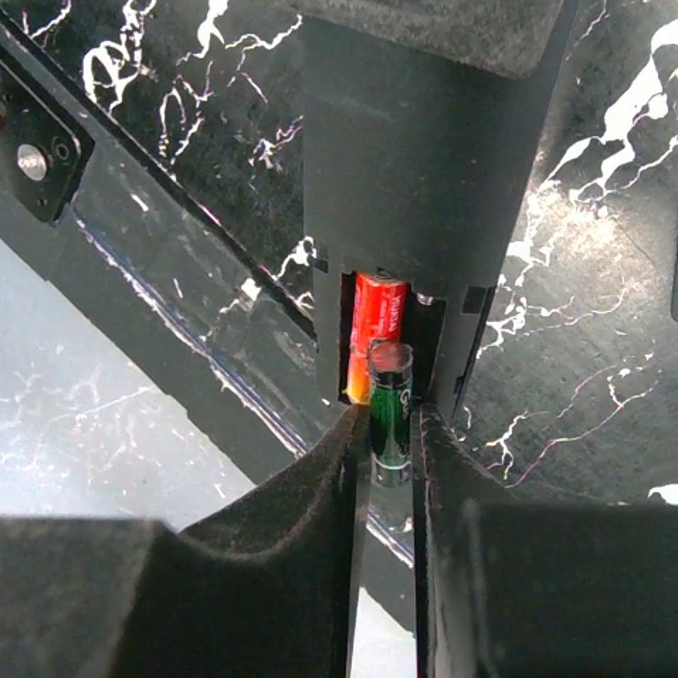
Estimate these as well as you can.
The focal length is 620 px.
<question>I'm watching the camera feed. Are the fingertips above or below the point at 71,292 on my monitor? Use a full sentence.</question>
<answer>In the 2D image, the fingertips are below the point at 71,292.</answer>
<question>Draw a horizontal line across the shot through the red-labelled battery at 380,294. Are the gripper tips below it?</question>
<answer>Yes.</answer>
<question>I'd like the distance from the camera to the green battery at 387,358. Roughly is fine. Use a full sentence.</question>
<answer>Relative to the camera, the green battery at 387,358 sits at a depth of 5 inches.</answer>
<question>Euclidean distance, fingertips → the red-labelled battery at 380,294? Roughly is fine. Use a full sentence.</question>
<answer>The distance separating the red-labelled battery at 380,294 from the fingertips is 2 inches.</answer>
